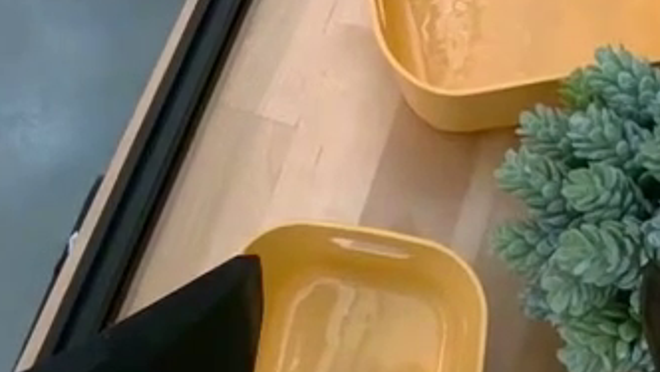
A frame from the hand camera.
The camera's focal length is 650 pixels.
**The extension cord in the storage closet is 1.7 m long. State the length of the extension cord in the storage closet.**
The extension cord is 1.7 m long.

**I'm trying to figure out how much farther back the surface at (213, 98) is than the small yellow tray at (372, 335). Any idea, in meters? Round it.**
0.05

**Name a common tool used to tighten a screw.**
A screwdriver

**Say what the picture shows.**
Two yellow, round-cornered trays sit on a light wooden surface next to a bluish-green, succulent-like plant, with black gripper parts at the bottom and right edges.

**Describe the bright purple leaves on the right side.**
The leaves on the right aren't purple; they're a dusty bluish green.

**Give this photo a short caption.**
Yellow trays beside a succulent-like plant

